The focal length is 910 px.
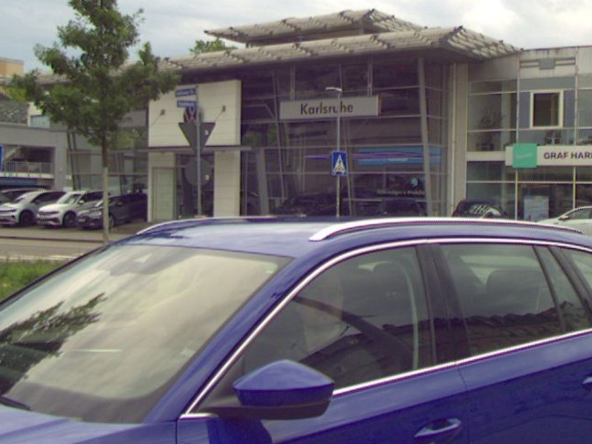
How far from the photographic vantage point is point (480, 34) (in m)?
32.2

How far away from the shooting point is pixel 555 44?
115 ft

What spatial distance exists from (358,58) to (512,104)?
6.43 metres

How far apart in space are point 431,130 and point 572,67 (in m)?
6.16

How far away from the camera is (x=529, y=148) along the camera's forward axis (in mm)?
35200

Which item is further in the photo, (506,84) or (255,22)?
(255,22)

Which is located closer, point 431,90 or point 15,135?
point 431,90

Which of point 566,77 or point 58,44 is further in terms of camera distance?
point 566,77

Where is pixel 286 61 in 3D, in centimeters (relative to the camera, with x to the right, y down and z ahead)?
(-37, -643, 3759)

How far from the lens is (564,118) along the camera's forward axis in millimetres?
39499

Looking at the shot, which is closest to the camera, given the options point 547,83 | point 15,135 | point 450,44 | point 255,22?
point 450,44

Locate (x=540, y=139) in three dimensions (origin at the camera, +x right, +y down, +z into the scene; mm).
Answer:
(9948, -3246, 37207)

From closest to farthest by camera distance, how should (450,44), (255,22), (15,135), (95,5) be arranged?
(95,5) → (450,44) → (255,22) → (15,135)

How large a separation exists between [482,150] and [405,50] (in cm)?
531

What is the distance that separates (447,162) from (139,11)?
22.6m

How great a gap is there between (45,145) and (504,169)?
5098cm

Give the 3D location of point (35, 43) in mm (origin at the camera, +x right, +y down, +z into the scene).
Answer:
(-4933, -3261, 16899)

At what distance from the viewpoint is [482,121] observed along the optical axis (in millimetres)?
37630

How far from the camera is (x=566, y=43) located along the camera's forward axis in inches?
1366

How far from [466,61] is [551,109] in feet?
18.1

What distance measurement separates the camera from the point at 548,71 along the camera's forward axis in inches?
1381

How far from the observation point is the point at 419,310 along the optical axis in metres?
4.37

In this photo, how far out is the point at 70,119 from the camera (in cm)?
1634
